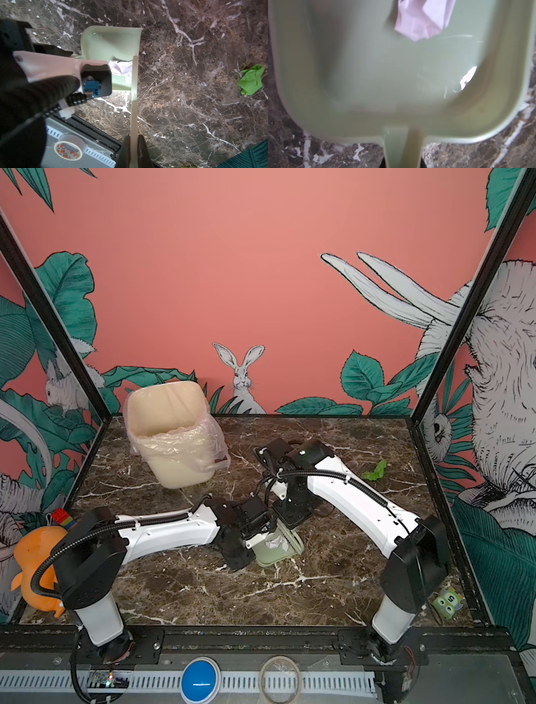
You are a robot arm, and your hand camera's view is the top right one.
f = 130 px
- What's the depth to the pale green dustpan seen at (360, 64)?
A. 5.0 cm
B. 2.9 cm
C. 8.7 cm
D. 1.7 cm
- C
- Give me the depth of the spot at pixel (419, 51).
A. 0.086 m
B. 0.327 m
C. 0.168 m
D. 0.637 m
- A
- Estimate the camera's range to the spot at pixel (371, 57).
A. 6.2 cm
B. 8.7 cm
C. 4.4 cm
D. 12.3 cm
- B
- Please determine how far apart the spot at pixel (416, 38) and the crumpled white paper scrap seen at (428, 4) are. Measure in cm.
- 1.7 cm
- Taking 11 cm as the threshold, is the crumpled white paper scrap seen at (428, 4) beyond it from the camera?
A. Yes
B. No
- B
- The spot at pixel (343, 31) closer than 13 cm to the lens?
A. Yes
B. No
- A
